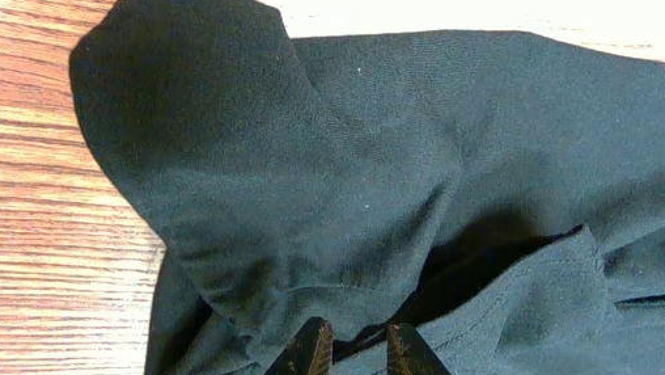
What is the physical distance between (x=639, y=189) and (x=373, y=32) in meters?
0.157

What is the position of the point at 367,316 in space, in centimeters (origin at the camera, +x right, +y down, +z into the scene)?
(1.6, 5.8, 19.1)

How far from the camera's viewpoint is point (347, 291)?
0.606 feet

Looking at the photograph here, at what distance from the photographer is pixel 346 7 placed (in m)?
0.156

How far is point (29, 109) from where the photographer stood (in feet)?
0.491

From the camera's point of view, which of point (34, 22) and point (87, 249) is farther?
point (87, 249)

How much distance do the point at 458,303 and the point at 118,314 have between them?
14.4cm

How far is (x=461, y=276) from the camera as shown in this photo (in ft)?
0.629

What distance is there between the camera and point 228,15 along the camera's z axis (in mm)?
145

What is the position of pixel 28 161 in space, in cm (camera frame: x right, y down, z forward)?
(-10.5, -0.9, 15.4)

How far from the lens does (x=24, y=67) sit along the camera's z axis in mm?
146

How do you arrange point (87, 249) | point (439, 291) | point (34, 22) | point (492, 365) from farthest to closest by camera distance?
1. point (492, 365)
2. point (439, 291)
3. point (87, 249)
4. point (34, 22)

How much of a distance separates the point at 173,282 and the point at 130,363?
43 millimetres

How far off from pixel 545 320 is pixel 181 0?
0.208m

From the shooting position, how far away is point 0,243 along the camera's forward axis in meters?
0.161

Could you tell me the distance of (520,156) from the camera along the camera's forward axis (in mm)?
186

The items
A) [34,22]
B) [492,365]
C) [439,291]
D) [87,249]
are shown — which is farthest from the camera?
[492,365]

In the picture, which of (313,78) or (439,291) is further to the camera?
(439,291)

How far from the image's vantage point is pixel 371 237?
0.588ft

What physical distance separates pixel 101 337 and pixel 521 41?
210mm

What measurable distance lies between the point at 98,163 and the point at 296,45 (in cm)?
8.1

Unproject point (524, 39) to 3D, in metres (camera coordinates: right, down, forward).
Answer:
(0.079, -0.061, 0.169)

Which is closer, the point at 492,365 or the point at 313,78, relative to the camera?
the point at 313,78
